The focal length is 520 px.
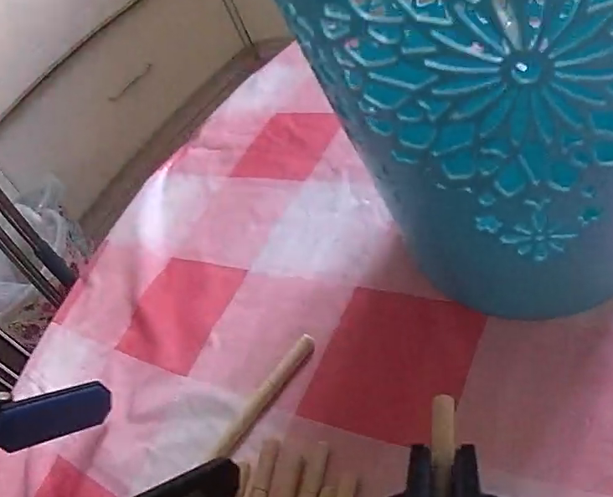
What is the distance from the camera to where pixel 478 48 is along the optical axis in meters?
0.09

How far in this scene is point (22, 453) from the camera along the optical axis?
0.720 ft

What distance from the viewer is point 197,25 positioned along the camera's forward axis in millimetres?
1338

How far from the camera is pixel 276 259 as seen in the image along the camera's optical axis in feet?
0.76

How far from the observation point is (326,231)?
23.1 cm

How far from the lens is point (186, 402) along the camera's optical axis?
0.650ft

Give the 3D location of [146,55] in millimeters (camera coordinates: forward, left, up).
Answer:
(1236, 435, 503)

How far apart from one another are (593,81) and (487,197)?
0.04 m

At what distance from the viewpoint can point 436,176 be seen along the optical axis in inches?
4.93

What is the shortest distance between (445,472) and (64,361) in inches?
8.41

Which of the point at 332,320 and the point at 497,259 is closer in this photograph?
the point at 497,259

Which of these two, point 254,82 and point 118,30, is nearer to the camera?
point 254,82

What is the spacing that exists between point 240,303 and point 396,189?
0.10 metres

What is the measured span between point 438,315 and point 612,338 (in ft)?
0.20

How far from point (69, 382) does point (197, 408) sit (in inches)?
3.54

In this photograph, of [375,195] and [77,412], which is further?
[375,195]

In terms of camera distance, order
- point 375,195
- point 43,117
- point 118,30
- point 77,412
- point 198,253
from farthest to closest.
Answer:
point 118,30
point 43,117
point 198,253
point 375,195
point 77,412

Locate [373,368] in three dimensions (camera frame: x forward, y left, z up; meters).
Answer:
(0.174, -0.023, -0.041)

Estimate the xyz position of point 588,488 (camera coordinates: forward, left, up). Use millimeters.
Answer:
(117, -77, -67)

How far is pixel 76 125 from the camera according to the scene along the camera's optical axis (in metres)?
1.12

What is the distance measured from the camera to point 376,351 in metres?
0.18

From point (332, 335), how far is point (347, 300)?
0.02 m

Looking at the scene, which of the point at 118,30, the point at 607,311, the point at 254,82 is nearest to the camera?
the point at 607,311
